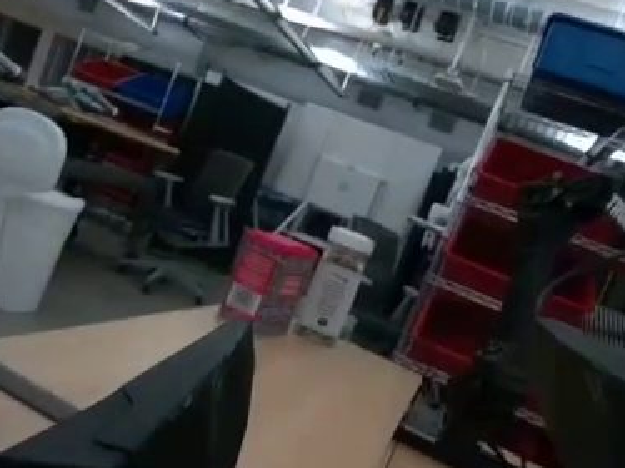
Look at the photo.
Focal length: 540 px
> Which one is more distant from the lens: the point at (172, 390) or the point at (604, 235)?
the point at (604, 235)
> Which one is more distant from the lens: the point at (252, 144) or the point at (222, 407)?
the point at (252, 144)
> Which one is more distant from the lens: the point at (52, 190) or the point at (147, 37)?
the point at (147, 37)
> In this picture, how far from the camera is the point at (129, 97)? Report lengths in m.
4.73 m
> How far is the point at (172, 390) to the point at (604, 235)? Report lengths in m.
2.09 m
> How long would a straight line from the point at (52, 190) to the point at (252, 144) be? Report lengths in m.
1.97 m
